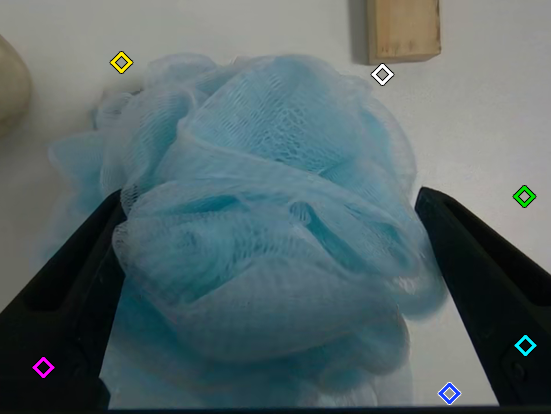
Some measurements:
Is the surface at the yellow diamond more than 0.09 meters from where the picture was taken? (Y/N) Y
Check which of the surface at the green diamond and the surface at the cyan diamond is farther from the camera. The surface at the green diamond
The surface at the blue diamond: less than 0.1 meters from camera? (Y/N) N
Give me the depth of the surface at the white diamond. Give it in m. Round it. 0.20 meters
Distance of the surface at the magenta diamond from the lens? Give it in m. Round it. 0.06 meters
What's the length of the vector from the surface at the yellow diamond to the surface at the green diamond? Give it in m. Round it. 0.23 meters
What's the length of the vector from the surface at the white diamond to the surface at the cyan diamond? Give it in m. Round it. 0.16 meters
